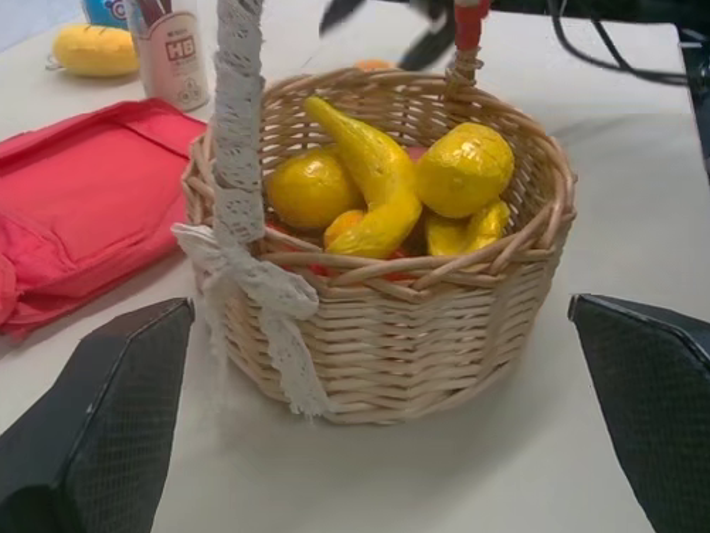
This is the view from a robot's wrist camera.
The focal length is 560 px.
pixel (x=180, y=124) range from camera (millimetres):
485
pixel (x=85, y=348) → pixel (x=183, y=285) length (millimetres):
295
viewer distance to pixel (x=183, y=285) (millimetres):
357
